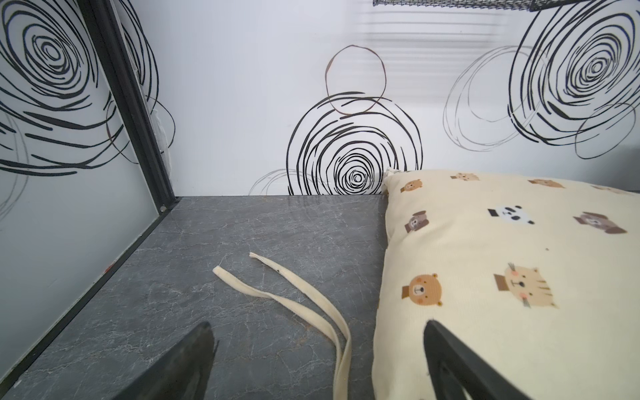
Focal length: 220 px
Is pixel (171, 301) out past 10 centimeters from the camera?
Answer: yep
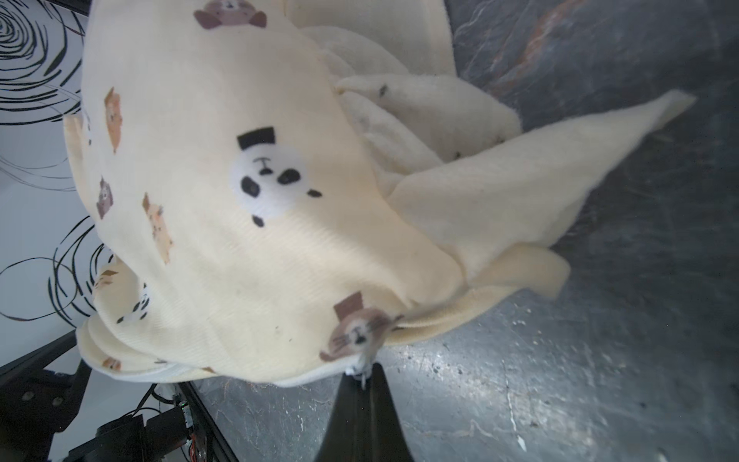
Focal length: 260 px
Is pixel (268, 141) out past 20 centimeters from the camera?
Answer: nope
